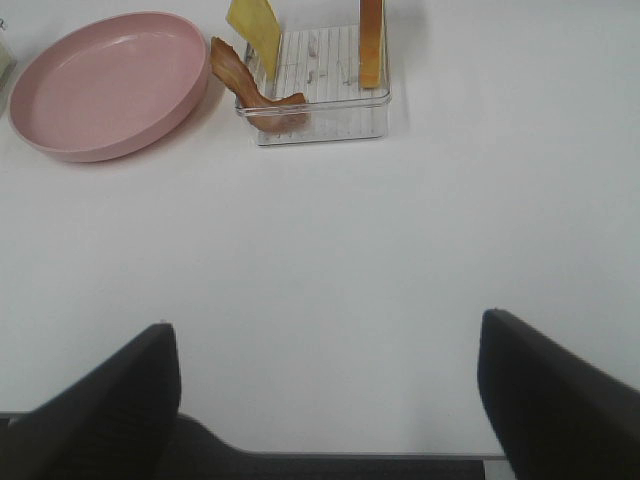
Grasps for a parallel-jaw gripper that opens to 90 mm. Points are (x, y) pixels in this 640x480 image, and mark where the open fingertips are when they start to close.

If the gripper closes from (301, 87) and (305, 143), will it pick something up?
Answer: Yes

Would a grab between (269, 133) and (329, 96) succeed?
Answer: No

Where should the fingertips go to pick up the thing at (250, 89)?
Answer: [[293, 141], [305, 89]]

